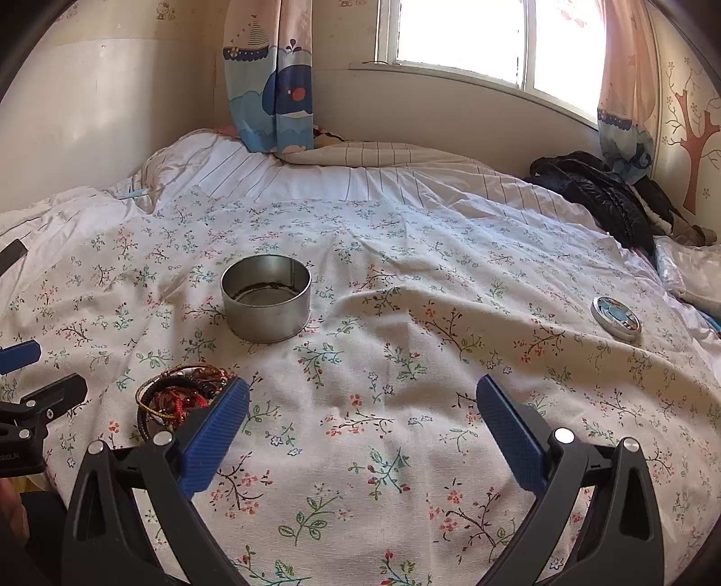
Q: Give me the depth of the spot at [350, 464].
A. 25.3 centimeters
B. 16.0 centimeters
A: B. 16.0 centimeters
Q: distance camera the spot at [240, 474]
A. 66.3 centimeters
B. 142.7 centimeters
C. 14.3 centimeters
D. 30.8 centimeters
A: C. 14.3 centimeters
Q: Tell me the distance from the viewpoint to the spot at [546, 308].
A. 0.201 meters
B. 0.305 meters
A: B. 0.305 meters
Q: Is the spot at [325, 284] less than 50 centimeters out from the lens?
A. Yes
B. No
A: A. Yes
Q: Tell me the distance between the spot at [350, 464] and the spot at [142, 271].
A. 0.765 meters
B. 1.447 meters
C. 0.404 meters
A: C. 0.404 meters
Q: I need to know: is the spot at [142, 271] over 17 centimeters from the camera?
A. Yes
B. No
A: A. Yes
